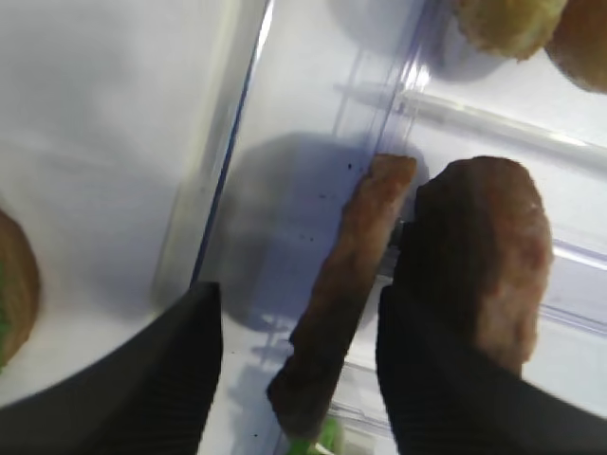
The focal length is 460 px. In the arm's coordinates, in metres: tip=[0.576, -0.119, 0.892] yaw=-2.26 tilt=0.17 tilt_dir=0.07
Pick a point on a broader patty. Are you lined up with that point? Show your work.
Broader patty: pixel (484, 257)
Spot straight below the gripper: (304, 307)
Offset right in the picture: about 0.044 m
Offset up in the picture: about 0.016 m
Picture right, in the arm's axes = (cos(yaw), sin(yaw)) = (cos(-2.26), sin(-2.26)) = (-0.636, -0.772)
Picture up, in the arm's axes = (-sin(yaw), cos(yaw)) = (0.772, -0.636)
Move = offset right * picture right + offset up * picture up = 0.044 * (-0.636, -0.772) + 0.016 * (0.772, -0.636) = (-0.016, -0.044) m
Goal = tip + move = (0.576, -0.119) + (-0.016, -0.044) = (0.560, -0.163) m
Distance to move = sqrt((-0.016)^2 + (-0.044)^2) = 0.047 m
Lined up (within 0.02 m)? 0.047 >= 0.02, so no
